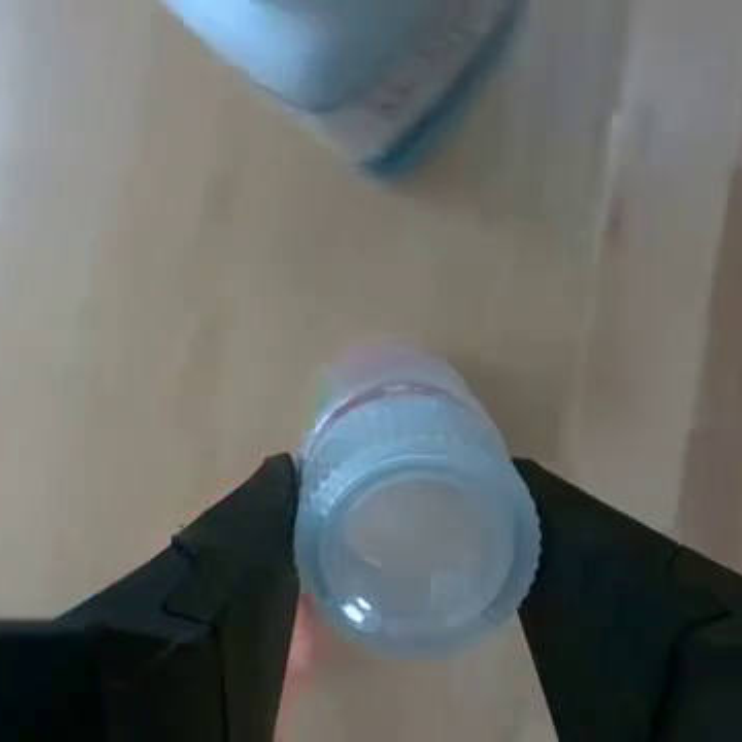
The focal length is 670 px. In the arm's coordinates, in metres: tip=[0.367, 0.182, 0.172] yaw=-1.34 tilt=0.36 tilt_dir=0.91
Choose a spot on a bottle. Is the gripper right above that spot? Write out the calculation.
Bottle: at (415, 528)
Spot straight below the gripper: (414, 493)
Gap right in the image ≈ 0.005 m
Gap up in the image ≈ 0.002 m
Image right, in the arm's axes = (cos(yaw), sin(yaw)) = (cos(-1.34), sin(-1.34)) = (0.229, -0.973)
Image up, in the arm's axes = (-sin(yaw), cos(yaw)) = (0.973, 0.229)
Move = gap right * image right + gap up * image up = 0.005 * (0.229, -0.973) + 0.002 * (0.973, 0.229) = (0.003, -0.004) m
New position = tip + move = (0.367, 0.182) + (0.003, -0.004) = (0.370, 0.178) m
Distance to move = sqrt(0.003^2 + (-0.004)^2) = 0.005 m
Lined up (within 0.02 m)? 0.005 < 0.02, so yes
